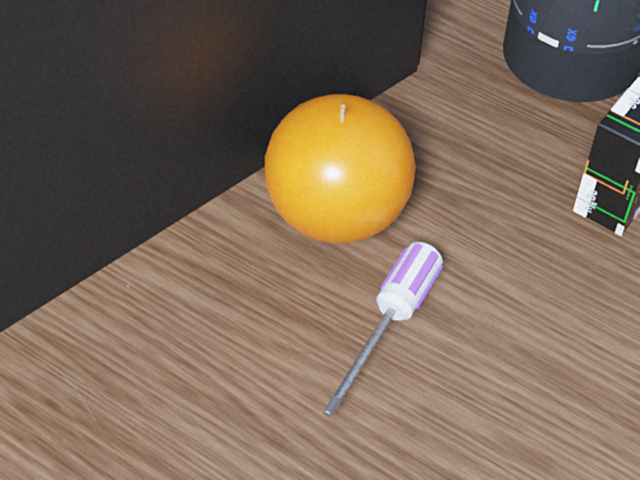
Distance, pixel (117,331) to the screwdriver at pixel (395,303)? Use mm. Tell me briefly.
I get 146 mm.

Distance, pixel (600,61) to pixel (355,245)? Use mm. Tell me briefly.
I get 189 mm.

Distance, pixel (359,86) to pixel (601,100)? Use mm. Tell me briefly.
I get 152 mm.

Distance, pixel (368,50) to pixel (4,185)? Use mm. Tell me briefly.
I get 242 mm.

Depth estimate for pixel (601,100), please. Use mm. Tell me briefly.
751 mm, roughly.

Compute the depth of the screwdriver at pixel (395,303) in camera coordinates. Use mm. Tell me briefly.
The screwdriver at pixel (395,303) sits about 629 mm away.

